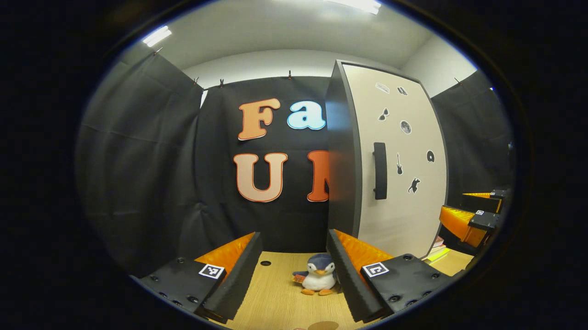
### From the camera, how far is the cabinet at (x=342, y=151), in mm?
about 446 millimetres

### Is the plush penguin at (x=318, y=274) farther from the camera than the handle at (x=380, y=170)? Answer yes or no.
yes

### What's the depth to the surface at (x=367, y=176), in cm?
about 31.7 centimetres

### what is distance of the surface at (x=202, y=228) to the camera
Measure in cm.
about 72.9 centimetres

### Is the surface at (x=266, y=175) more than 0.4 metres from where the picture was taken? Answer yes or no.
yes

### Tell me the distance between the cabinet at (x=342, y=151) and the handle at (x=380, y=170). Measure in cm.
about 18.1 centimetres

